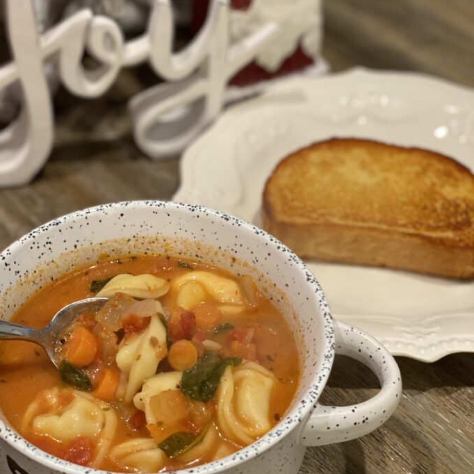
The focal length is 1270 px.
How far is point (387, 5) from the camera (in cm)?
82.8
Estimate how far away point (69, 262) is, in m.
0.520
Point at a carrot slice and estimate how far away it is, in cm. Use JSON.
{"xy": [80, 347], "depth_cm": 48.0}
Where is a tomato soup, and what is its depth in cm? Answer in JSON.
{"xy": [150, 365], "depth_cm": 47.3}
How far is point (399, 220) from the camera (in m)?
0.596
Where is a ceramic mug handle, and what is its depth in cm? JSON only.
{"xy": [362, 411], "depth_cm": 45.0}
